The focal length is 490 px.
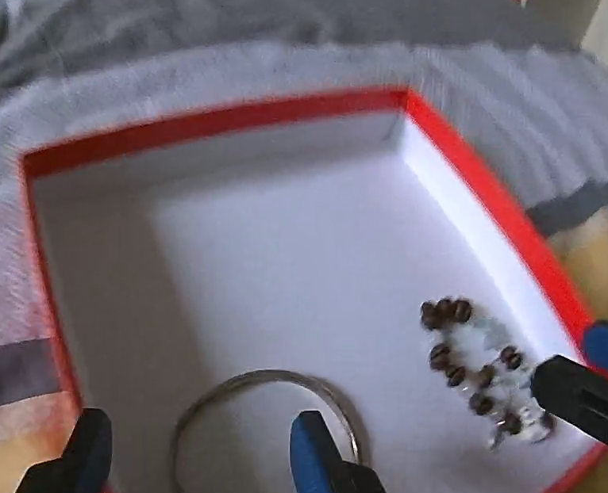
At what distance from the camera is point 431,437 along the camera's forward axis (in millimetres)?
181

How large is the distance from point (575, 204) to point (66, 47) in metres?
0.366

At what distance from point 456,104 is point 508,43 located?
0.207 meters

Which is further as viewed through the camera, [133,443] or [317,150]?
[317,150]

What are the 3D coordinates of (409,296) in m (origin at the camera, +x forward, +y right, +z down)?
(0.221, 0.049, 0.022)

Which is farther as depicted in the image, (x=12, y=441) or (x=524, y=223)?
(x=524, y=223)

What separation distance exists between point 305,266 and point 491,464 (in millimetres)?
119

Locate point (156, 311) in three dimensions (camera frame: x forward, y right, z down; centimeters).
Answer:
(18.6, -5.8, 2.6)

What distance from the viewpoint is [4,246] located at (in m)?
0.185

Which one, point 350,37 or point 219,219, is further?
point 350,37

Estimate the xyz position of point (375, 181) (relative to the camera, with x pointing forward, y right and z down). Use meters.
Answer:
(0.264, 0.040, -0.036)

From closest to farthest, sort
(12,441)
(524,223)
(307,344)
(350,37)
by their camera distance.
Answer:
(12,441) < (307,344) < (524,223) < (350,37)

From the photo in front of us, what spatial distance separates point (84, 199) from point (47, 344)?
70mm

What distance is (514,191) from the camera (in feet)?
0.961

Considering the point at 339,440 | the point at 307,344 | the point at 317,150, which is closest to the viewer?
the point at 339,440

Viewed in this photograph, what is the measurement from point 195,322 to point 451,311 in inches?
4.51

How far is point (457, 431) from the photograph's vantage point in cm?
18.6

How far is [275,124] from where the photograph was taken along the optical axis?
23.6cm

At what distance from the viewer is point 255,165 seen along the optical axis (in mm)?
246

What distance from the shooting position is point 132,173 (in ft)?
0.682

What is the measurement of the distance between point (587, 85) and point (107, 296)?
20.92 inches

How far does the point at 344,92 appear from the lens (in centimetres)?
24.7

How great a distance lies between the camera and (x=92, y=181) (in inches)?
7.80
